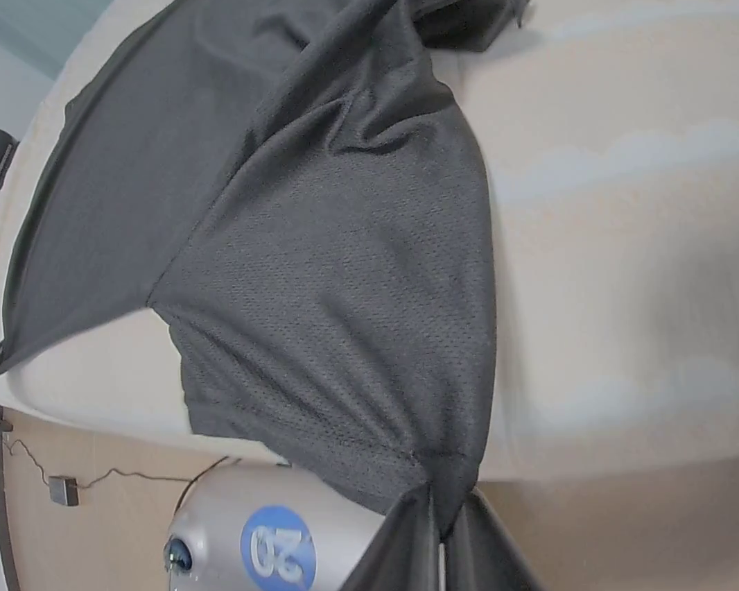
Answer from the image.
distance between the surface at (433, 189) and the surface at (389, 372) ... 6.2 centimetres
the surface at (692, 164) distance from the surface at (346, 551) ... 35.7 centimetres
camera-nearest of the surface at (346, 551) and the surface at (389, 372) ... the surface at (389, 372)
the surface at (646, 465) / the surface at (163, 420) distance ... 22.1 centimetres
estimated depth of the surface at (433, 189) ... 11.8 centimetres
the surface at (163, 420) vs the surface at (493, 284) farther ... the surface at (163, 420)
